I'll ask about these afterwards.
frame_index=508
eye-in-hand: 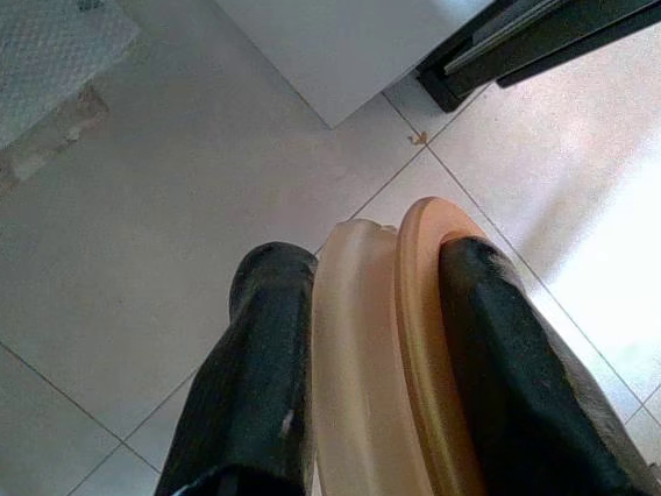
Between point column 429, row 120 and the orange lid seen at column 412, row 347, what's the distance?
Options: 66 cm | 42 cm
66 cm
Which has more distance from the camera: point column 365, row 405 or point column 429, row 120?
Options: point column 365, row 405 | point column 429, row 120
point column 429, row 120
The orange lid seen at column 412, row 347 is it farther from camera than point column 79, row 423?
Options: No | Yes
No
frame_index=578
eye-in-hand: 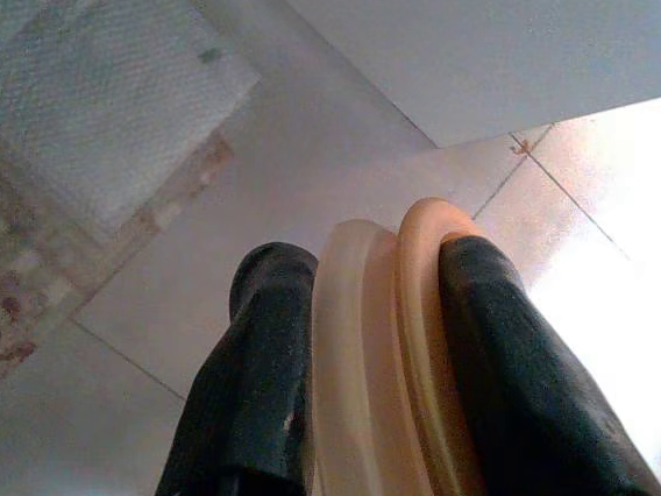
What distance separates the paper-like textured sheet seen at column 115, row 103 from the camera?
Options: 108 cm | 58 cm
58 cm
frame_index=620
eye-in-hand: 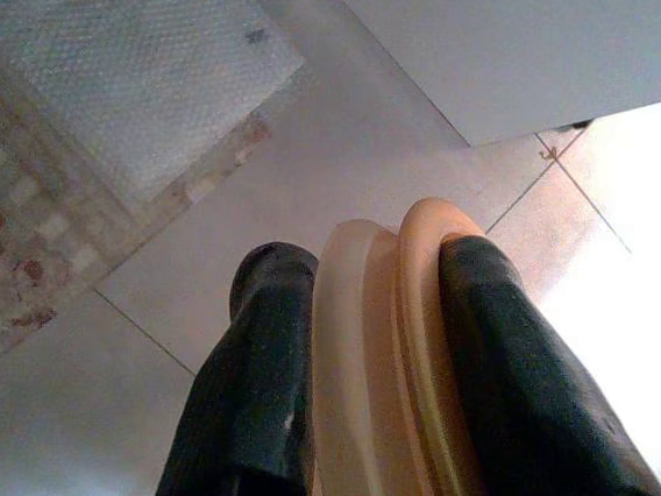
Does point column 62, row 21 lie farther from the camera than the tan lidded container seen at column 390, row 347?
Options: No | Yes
Yes
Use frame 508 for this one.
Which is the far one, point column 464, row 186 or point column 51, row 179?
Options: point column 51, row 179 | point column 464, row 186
point column 464, row 186
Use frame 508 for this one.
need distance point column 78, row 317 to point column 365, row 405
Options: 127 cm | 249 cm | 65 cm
65 cm
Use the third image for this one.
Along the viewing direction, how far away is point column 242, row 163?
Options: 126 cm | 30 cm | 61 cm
61 cm
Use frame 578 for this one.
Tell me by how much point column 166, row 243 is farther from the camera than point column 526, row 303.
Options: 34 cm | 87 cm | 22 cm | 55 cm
55 cm
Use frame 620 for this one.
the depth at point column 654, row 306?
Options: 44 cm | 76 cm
76 cm
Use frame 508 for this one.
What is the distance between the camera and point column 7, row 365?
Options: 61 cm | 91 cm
61 cm
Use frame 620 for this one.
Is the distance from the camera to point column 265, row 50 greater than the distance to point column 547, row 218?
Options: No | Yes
No
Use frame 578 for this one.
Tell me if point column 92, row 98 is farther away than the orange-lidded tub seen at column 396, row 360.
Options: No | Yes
Yes
